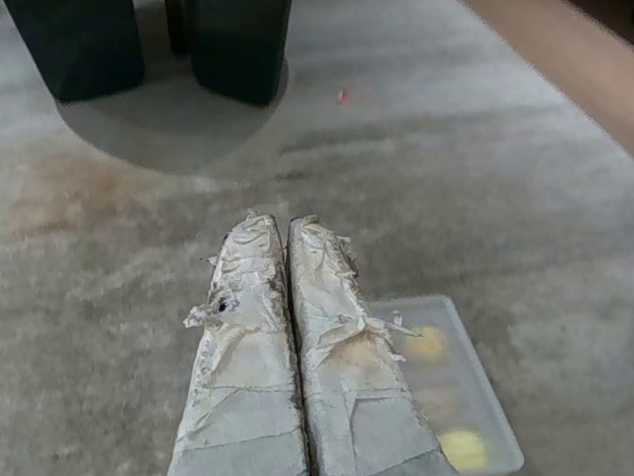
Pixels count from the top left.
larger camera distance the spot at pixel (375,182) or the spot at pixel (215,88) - The spot at pixel (215,88).
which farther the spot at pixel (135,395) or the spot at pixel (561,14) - The spot at pixel (561,14).
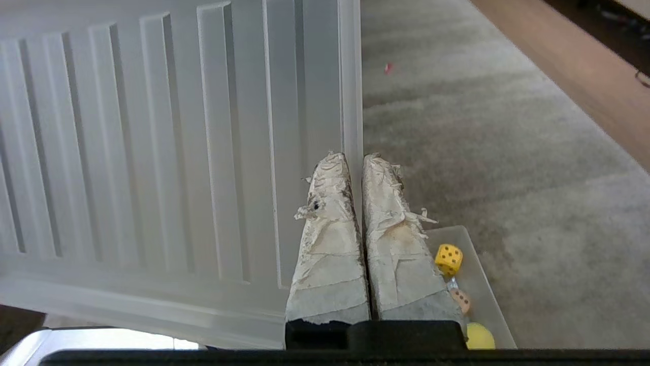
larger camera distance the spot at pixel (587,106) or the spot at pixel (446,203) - The spot at pixel (587,106).
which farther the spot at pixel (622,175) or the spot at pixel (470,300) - The spot at pixel (622,175).
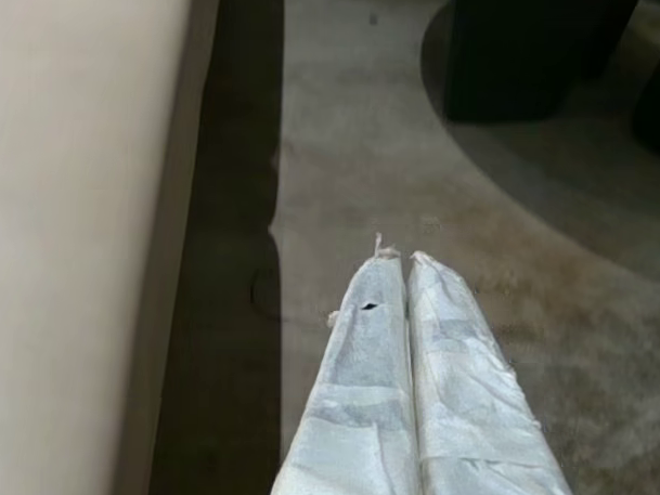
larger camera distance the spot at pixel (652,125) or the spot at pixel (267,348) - The spot at pixel (652,125).
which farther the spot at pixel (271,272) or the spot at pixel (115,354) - The spot at pixel (271,272).
